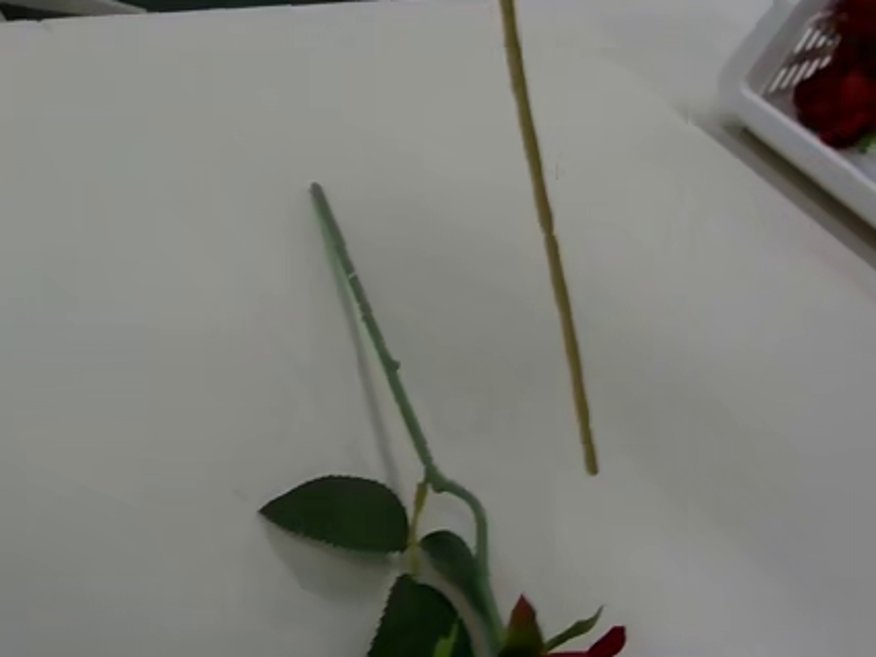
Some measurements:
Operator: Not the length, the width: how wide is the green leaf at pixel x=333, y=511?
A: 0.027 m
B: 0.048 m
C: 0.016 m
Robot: A
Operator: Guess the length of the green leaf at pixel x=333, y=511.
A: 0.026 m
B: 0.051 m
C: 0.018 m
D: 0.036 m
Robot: B
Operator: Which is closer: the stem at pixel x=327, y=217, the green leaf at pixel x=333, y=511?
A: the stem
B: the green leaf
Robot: B
